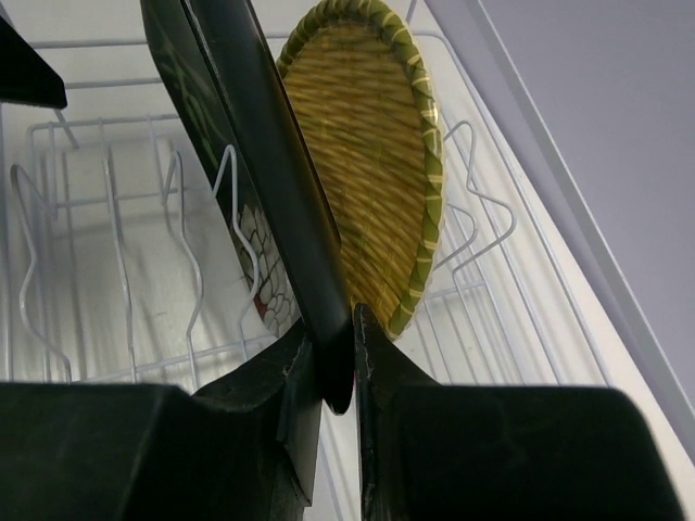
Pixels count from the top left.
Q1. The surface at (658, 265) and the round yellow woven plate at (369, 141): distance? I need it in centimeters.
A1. around 24.4 centimeters

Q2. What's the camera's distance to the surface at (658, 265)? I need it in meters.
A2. around 0.300 meters

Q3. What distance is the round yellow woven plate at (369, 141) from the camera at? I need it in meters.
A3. around 0.186 meters

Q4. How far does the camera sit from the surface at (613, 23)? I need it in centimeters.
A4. around 28.0 centimeters

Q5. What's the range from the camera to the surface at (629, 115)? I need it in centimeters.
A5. around 28.8 centimeters

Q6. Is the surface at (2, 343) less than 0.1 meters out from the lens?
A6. no

